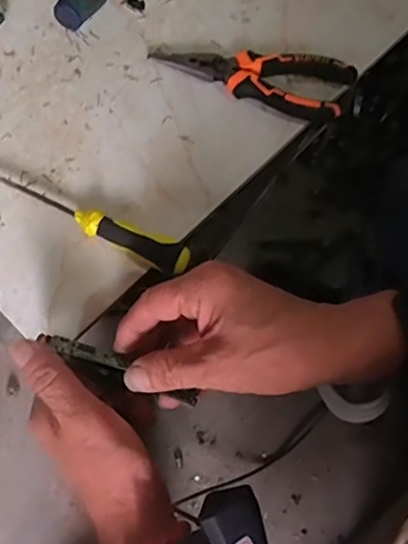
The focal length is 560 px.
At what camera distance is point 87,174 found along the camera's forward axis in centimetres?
41.8

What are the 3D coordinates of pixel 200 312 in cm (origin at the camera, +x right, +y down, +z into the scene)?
(-0.2, 2.3, 31.8)

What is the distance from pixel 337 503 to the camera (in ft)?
2.487

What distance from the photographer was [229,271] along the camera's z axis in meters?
0.317

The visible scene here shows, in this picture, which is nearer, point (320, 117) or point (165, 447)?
point (320, 117)

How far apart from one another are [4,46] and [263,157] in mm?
230

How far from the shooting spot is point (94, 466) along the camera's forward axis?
0.975 feet

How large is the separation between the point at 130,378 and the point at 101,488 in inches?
2.45

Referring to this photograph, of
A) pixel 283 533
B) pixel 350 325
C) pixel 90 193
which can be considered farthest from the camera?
pixel 283 533

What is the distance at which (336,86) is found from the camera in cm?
45.0

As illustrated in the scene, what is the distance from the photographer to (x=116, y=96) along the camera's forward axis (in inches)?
17.49

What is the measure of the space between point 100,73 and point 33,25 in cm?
7.2

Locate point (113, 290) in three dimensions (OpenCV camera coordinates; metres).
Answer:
(-0.064, 0.013, 0.392)

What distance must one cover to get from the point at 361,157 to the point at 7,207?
65.2 cm

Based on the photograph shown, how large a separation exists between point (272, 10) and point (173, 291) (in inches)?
11.29

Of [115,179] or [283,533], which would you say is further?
[283,533]

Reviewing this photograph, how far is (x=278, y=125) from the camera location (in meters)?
0.444

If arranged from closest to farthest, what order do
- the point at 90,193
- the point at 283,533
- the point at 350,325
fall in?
the point at 350,325 → the point at 90,193 → the point at 283,533

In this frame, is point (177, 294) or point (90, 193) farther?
point (90, 193)

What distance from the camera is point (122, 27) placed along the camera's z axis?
464 millimetres

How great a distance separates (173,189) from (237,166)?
0.054m

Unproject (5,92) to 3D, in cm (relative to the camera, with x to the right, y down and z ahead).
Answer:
(-15.9, -14.4, 43.8)

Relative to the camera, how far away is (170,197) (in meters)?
0.418
